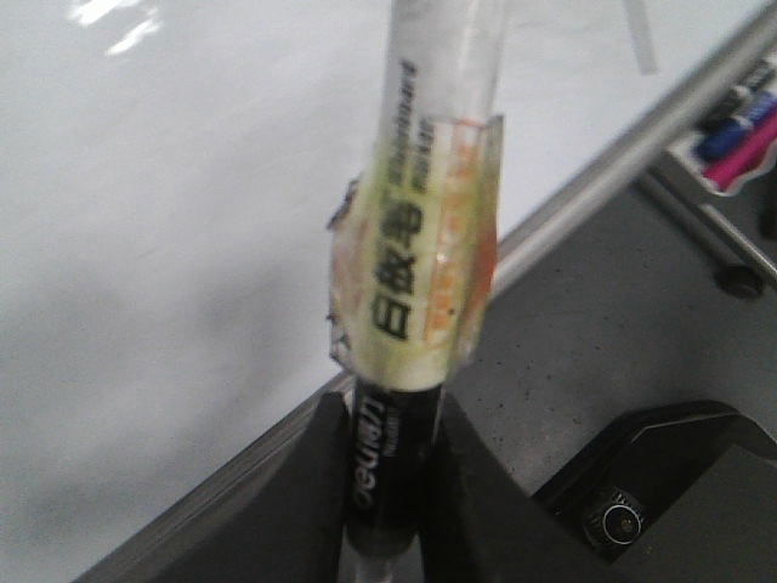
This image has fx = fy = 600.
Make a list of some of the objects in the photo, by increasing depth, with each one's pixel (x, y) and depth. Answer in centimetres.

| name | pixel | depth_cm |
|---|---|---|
| magenta marker | [748, 156] | 39.3 |
| blue marker | [718, 145] | 39.7 |

